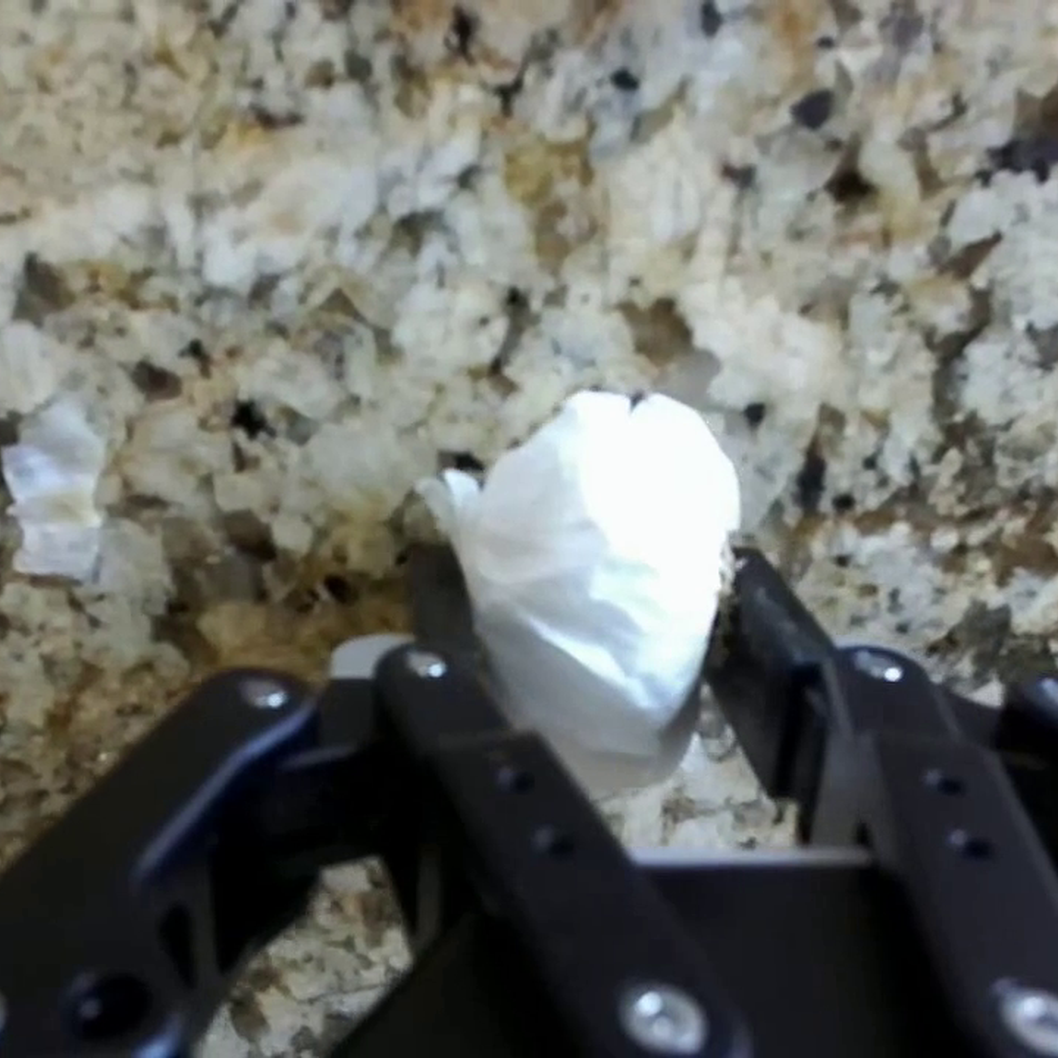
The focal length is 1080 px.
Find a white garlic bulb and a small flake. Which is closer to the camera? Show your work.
White garlic bulb: at (603, 559), depth ≈ 13.1 cm
Small flake: at (55, 492), depth ≈ 16.7 cm
Compare the depths: 13.1 < 16.7
Closer: white garlic bulb
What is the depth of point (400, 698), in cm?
12.0
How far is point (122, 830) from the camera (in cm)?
9.6
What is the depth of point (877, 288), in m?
0.164
